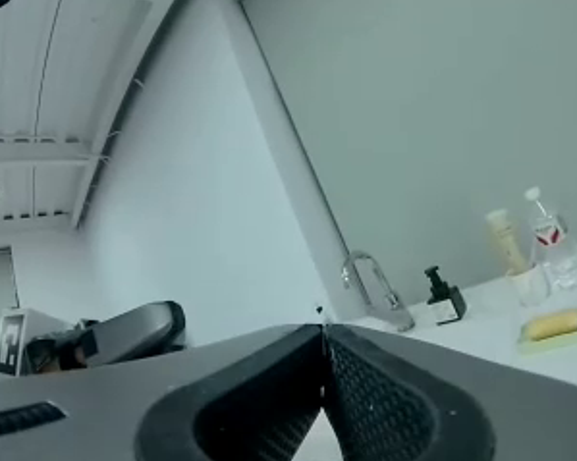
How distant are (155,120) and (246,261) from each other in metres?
1.20

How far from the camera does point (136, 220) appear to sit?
2205 millimetres

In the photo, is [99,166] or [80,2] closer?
[80,2]

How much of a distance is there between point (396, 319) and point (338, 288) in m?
0.35

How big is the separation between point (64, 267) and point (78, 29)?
328.4cm

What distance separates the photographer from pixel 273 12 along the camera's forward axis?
1.20 meters

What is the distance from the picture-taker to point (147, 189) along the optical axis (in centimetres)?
196.3

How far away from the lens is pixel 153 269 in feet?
6.82

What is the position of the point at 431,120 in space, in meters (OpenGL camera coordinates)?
(0.466, 0.354, -0.835)

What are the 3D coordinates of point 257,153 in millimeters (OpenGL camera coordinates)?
(-126, 304, -1130)

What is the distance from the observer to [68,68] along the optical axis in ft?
5.50

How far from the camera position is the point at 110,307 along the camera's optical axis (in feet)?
10.91

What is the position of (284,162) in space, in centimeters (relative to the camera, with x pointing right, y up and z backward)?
(-1.7, 26.1, -110.7)

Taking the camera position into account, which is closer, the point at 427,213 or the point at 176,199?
the point at 427,213

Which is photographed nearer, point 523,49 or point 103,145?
point 523,49

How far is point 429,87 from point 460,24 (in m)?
0.24

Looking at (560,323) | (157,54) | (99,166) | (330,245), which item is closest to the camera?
(560,323)

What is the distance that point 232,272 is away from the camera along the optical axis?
1.38 metres

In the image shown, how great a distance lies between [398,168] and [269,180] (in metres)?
0.48

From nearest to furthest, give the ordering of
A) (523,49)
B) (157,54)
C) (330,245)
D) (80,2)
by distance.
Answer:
(523,49), (330,245), (80,2), (157,54)

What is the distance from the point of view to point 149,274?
2159 mm

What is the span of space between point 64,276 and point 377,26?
14.902 feet

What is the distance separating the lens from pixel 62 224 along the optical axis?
3.71 metres
